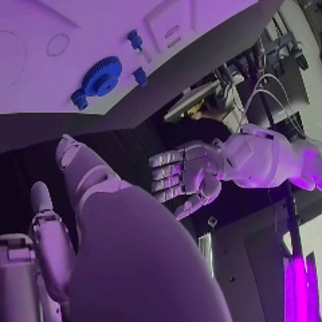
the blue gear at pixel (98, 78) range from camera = 23 cm
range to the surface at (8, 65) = 11 cm
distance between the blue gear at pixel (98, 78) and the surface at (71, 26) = 9 cm
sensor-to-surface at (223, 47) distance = 51 cm
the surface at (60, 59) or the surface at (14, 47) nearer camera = The surface at (14, 47)
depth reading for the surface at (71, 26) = 14 cm
